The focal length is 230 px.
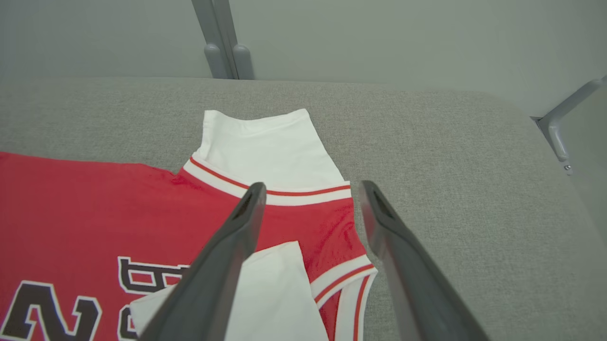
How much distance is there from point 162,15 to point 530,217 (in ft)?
2.324

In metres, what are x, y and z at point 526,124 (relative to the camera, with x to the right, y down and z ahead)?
(0.326, -0.067, 0.329)

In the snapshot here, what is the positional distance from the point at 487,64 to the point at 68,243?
82.5cm

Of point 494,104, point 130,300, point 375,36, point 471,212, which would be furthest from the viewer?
point 375,36

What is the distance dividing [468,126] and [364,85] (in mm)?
150

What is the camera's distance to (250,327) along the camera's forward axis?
0.554 feet

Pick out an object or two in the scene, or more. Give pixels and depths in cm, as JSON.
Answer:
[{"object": "garment", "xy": [95, 204], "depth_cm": 21.0}]

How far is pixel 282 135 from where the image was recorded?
0.859 feet

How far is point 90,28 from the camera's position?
1.650 feet

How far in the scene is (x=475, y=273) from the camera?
21.1 cm

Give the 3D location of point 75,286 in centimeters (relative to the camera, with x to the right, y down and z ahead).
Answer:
(-18.2, 9.3, 17.8)

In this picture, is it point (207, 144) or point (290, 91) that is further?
point (290, 91)

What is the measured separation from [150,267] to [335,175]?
0.183 metres

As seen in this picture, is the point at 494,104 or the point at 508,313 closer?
the point at 508,313

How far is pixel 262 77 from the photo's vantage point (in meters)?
0.627

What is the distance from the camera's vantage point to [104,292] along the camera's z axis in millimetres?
178

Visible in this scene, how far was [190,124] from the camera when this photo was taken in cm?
26.7

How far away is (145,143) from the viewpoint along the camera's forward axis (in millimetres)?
249
